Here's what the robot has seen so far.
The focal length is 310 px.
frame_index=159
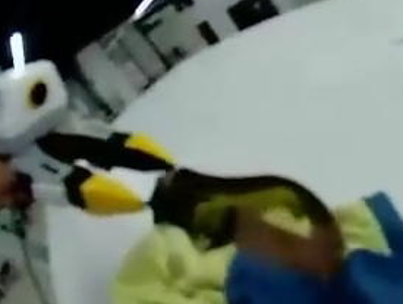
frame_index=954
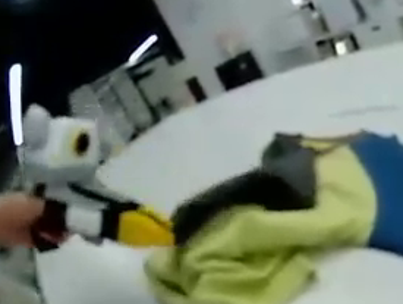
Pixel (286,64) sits 296.8 centimetres from the camera.
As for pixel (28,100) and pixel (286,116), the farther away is pixel (28,100).
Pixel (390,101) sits 45.5 centimetres from the camera.
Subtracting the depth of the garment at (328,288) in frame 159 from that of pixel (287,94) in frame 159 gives 32.0 centimetres.
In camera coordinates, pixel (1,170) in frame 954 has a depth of 494.2 centimetres.
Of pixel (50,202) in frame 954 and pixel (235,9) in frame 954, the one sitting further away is pixel (235,9) in frame 954.
